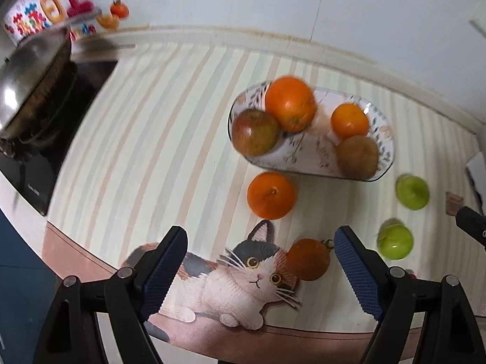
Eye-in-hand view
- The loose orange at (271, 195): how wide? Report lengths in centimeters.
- roughly 6.4 cm
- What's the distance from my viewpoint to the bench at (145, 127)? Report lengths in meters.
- roughly 0.343 m
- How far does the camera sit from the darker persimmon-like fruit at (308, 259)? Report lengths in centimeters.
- roughly 23.7 cm
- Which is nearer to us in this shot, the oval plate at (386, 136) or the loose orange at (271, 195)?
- the loose orange
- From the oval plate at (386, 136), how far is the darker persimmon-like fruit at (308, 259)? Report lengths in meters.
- roughly 0.249 m
